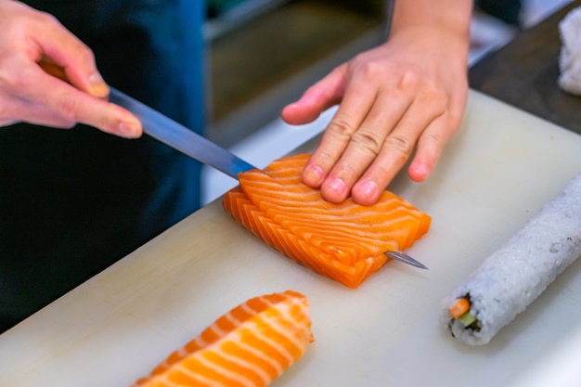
Please tell me the depth of the knife at x=189, y=141 as seen from the camera. Measure in inches. Leave out the unit. Answer: 28.2
